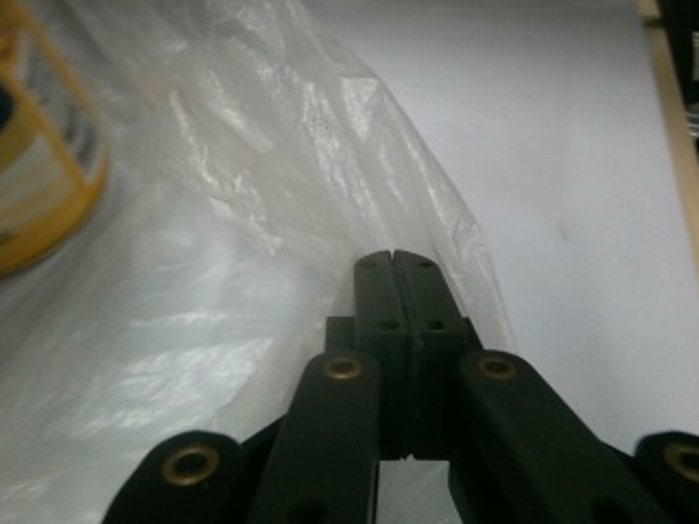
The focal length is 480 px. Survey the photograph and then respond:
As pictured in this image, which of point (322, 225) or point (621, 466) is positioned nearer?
point (621, 466)

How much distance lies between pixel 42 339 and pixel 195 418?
0.164 feet

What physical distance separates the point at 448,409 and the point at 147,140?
10.2cm

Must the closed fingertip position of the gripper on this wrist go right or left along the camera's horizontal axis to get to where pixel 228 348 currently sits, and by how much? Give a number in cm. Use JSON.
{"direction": "left", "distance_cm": 3.2}

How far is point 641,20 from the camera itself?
19.3cm

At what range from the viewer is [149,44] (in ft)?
0.507

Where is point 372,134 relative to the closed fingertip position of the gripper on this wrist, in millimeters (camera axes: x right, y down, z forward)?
(-3, -43, 18)

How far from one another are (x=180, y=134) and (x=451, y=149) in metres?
0.080

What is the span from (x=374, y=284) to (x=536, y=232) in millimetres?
67

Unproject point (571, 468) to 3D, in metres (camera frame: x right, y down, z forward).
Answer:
(0.025, 0.023, 0.052)

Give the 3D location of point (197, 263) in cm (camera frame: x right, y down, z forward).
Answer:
(-3.2, 0.0, 9.8)

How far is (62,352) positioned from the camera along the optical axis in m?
0.107

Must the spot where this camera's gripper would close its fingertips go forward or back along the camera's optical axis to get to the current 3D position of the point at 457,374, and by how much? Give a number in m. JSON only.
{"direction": "back", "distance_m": 0.042}

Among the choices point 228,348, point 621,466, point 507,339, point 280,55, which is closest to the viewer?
point 621,466

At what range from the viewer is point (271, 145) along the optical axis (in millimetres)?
127

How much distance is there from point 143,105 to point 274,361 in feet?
0.291

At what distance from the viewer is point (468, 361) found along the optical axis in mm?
73

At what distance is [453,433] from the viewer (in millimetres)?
76

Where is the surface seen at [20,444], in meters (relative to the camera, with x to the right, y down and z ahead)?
(-0.068, 0.038, 0.097)

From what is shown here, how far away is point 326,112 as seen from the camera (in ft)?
0.443

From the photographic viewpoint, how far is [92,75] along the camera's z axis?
0.144 meters

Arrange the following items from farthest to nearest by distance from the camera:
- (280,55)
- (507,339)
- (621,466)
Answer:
(280,55), (507,339), (621,466)

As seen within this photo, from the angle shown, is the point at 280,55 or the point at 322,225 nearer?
the point at 322,225

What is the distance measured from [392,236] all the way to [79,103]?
0.082 metres

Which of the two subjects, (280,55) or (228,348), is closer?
(228,348)

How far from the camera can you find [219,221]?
4.26 inches

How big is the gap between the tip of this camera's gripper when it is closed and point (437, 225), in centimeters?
2.0
